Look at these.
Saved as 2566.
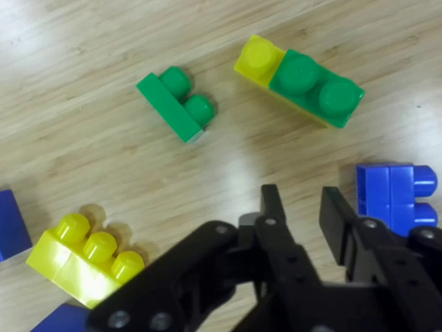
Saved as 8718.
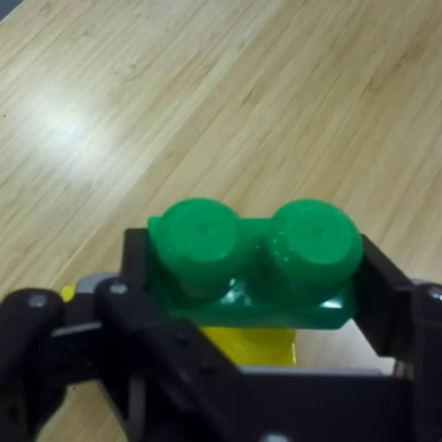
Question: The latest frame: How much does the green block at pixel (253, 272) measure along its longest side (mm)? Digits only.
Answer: 56

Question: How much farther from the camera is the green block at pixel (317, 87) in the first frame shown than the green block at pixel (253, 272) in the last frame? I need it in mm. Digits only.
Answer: 96

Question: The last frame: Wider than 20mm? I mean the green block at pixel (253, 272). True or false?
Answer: True

